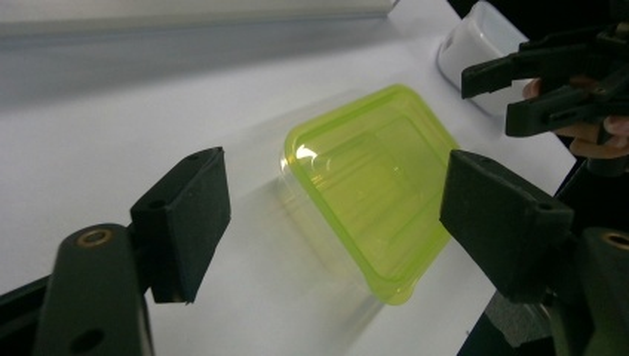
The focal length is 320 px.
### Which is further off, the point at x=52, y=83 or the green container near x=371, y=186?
green container near x=371, y=186

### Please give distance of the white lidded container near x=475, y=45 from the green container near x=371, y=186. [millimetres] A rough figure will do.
230

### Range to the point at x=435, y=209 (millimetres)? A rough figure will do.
282

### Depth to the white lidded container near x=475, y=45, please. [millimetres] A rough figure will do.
363

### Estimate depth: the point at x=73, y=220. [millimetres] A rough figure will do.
156

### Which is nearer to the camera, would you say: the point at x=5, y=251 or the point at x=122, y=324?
point at x=122, y=324

